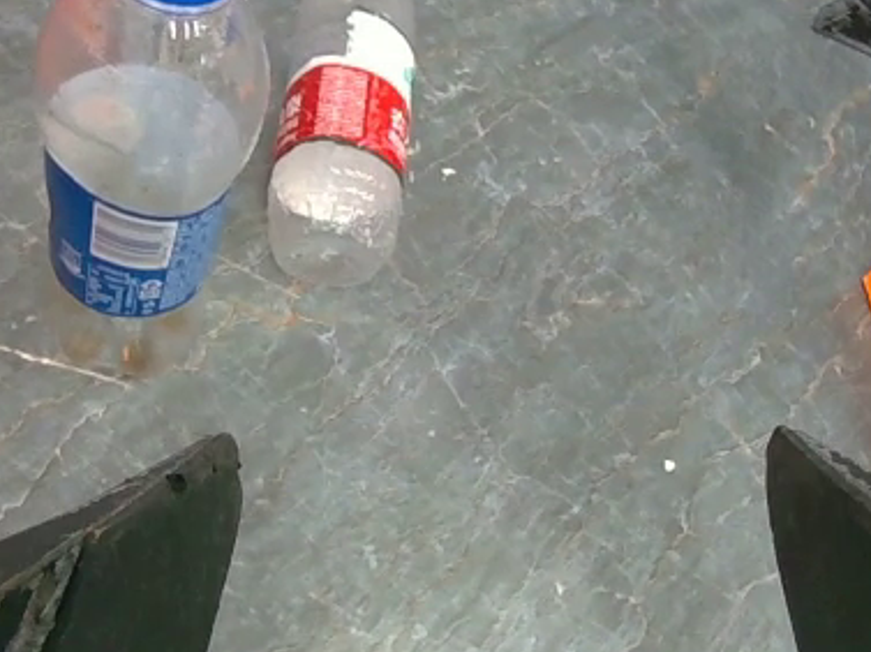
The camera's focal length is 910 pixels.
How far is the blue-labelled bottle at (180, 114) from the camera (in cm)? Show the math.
Physical size ≈ 6.1 cm
Endpoints: (42, 123), (264, 110)
Size in the image = √((264 − 42)² + (123 − 110)²) = 222 px
Depth = focal length × physical size / size in the image = 910 × 6.1 / 222 = 25.0 cm
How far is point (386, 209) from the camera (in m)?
0.418
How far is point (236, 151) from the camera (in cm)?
27.4
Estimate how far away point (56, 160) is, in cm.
26.6
